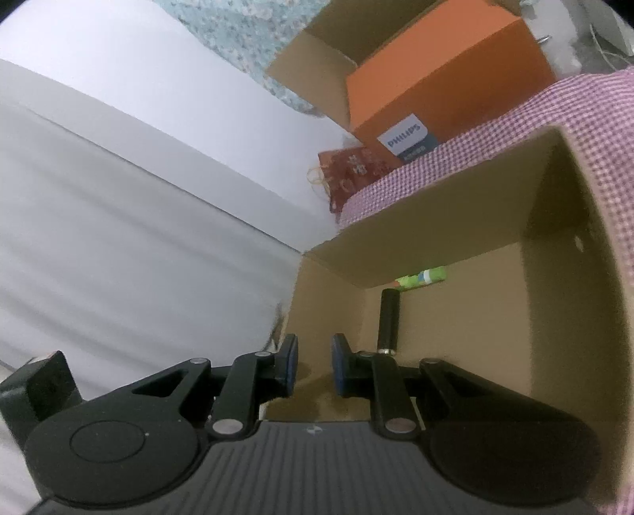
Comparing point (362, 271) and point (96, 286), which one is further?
point (96, 286)

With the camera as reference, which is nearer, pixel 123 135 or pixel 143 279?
pixel 123 135

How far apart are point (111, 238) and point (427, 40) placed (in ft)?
3.771

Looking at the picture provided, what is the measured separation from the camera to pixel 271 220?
116.1cm

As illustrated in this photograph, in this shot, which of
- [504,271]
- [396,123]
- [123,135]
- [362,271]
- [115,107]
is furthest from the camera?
[123,135]

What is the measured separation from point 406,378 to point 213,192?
3.648ft

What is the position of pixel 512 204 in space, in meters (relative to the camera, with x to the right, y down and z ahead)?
(0.157, -0.053, 0.195)

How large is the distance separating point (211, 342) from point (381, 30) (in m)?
1.225

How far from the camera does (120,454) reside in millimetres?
39

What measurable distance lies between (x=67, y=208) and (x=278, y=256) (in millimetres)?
945

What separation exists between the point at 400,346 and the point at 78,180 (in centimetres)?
122.5

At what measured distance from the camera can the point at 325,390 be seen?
30.2 cm

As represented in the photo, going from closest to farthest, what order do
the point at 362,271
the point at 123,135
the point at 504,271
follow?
the point at 504,271 < the point at 362,271 < the point at 123,135

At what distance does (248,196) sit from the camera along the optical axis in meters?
1.044

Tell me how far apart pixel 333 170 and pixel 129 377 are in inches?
41.46

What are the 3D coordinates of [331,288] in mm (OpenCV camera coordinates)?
(20, 21, 343)

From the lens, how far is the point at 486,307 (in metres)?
0.244

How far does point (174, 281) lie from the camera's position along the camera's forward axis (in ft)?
3.481

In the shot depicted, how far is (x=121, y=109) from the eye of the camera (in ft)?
2.337

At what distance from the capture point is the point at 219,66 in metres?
1.004

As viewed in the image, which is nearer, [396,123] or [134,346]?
[396,123]

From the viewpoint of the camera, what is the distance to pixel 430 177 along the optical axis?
383mm

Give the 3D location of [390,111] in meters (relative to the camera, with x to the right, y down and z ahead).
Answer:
(0.136, -0.288, 0.472)
